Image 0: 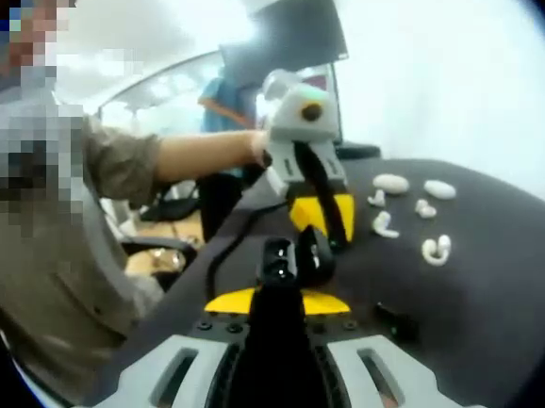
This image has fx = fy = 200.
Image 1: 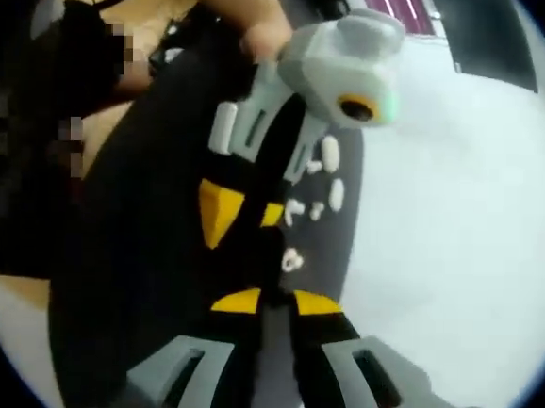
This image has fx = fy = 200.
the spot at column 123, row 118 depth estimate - 8.8 cm
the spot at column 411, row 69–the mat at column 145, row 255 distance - 144.5 cm
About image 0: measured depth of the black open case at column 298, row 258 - 10.8 cm
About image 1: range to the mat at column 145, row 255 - 10.4 cm
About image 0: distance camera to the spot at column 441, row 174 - 37.2 cm
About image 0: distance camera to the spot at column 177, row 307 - 11.8 cm
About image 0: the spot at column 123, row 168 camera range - 26.4 cm
